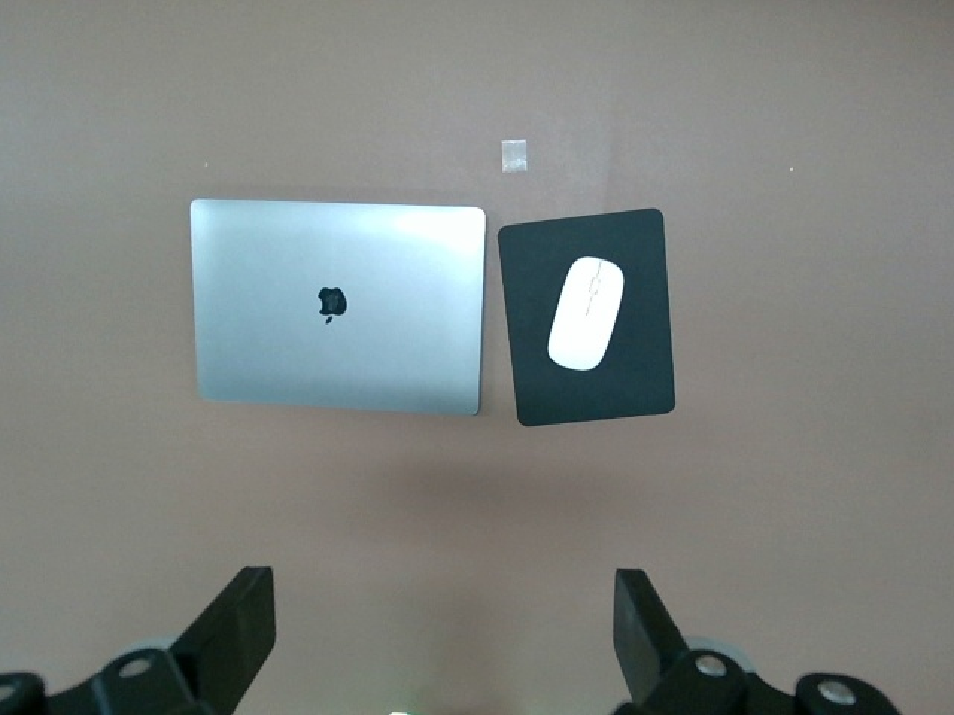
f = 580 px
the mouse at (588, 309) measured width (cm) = 5.8
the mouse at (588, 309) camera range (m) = 0.579
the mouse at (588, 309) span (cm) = 11.3
